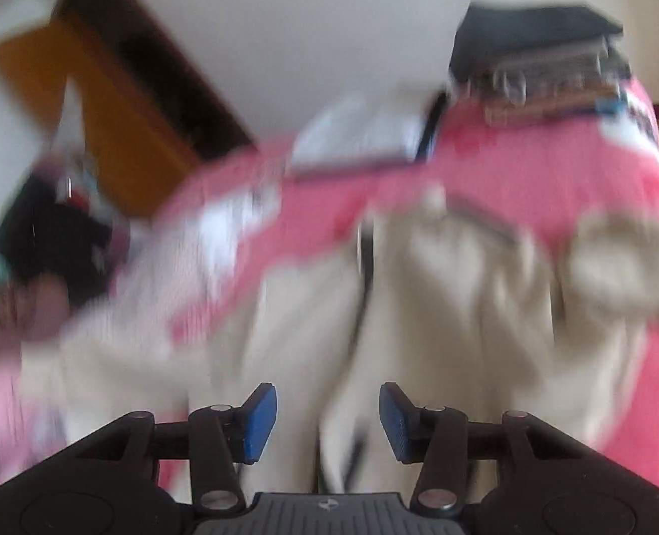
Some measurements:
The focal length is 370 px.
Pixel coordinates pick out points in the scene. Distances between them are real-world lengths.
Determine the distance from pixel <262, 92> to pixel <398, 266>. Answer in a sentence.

Pixel <262, 92> and pixel <398, 266> are 67 in apart.

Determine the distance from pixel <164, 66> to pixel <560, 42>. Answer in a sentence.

Pixel <164, 66> and pixel <560, 42> are 102 in apart.

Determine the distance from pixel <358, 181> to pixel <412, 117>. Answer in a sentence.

Pixel <358, 181> and pixel <412, 117> are 6 in apart.

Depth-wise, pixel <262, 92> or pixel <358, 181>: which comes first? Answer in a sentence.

Of pixel <358, 181> and pixel <262, 92>, the one nearer the lens is pixel <358, 181>.

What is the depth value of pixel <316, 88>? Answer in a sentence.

The distance between the lens and pixel <316, 88> is 65 in.

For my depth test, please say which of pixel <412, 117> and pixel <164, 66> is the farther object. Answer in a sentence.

In terms of distance to the camera, between pixel <412, 117> and pixel <164, 66> the larger belongs to pixel <164, 66>.

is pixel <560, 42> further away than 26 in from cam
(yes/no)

no

